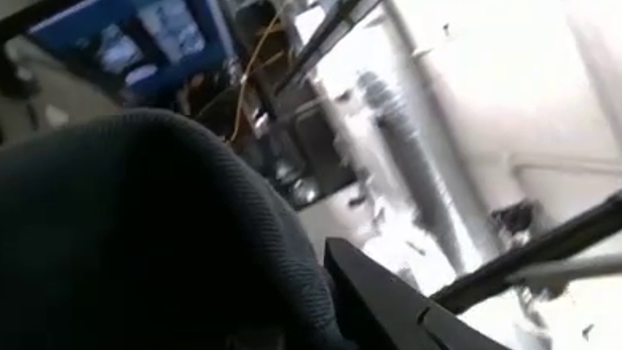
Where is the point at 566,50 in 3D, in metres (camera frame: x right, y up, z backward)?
(1.297, 0.638, -2.775)

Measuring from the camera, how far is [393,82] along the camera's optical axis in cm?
452.9

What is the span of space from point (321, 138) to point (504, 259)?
456.4cm

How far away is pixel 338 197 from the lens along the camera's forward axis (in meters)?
5.346

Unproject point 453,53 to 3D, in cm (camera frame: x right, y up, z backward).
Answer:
(101.7, 87.9, -385.2)

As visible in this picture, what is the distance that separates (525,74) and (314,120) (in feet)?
7.869

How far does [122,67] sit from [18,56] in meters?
0.314

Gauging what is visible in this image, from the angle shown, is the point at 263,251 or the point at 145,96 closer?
the point at 263,251

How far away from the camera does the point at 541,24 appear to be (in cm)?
284.5

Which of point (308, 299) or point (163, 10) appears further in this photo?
point (163, 10)

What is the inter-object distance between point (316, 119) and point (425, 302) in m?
5.209

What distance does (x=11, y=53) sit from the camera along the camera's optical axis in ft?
3.571

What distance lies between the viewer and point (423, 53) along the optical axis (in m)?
4.273

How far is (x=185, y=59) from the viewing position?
5.057 feet

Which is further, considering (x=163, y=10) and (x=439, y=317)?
(x=163, y=10)

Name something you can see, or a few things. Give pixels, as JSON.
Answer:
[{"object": "cloth", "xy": [59, 256]}]

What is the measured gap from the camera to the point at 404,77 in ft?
14.744

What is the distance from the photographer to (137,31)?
122.8 cm
